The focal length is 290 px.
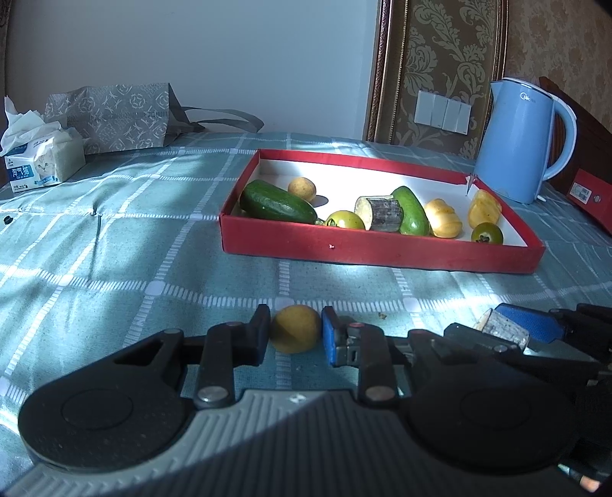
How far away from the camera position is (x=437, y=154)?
1.880ft

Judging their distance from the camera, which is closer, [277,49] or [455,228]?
[455,228]

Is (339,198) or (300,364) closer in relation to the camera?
(300,364)

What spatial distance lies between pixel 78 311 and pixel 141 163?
30.2 cm

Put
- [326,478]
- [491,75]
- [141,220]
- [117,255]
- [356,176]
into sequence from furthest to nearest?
[491,75] > [356,176] > [141,220] > [117,255] > [326,478]

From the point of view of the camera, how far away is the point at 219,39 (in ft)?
1.84

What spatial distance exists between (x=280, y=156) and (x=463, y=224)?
0.24m

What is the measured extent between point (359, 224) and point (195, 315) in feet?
0.45

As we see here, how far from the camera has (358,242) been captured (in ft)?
0.68

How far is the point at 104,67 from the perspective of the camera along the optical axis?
0.56 metres

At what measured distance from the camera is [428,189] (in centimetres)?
36.3

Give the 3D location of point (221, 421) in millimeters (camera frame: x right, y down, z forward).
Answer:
(-16, 37, 49)

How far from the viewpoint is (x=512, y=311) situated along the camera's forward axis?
14.5 cm

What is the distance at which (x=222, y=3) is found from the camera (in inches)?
19.97

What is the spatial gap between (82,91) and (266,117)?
17.75 inches

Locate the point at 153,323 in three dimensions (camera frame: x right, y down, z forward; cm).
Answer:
(-8.7, 4.9, 15.3)

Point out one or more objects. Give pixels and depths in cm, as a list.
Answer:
- tablecloth (115, 249): 20.9 cm

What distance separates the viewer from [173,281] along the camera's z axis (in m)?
0.18
